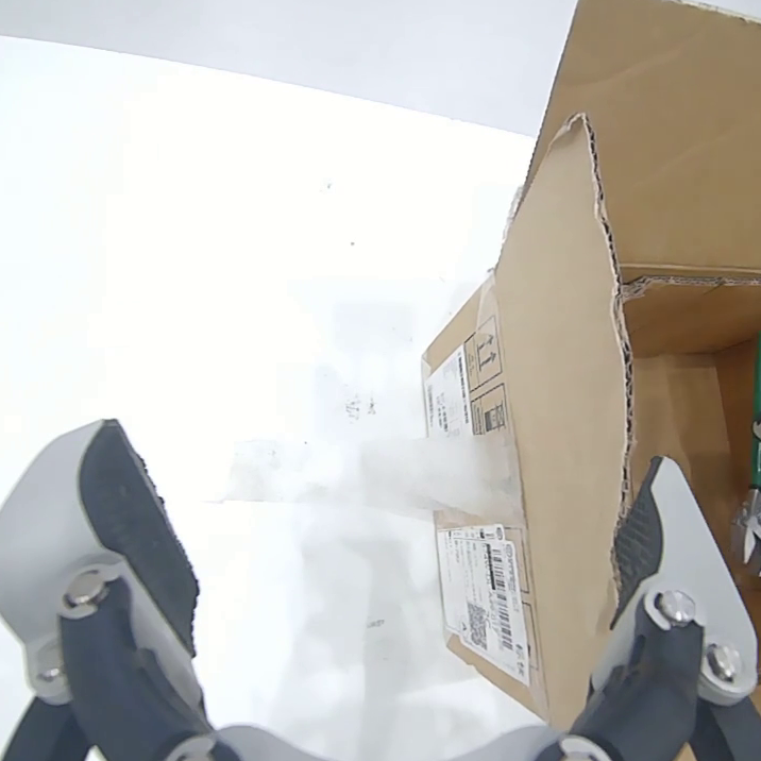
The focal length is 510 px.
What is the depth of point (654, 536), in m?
0.099
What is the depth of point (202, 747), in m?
0.062
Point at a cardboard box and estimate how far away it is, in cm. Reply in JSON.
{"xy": [726, 173], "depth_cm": 25.1}
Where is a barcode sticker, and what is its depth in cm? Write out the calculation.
Location: (480, 582)
Opposite edges: (473, 527), (490, 661)
Span in pixels = sqrt((490 - 473)**2 + (661 - 527)**2) = 135 px
Actual span ~ 7.5 cm
Depth = focal length * actual span / span in pixels = 510 * 7.5 / 135 = 28.3 cm
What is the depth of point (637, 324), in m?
0.370
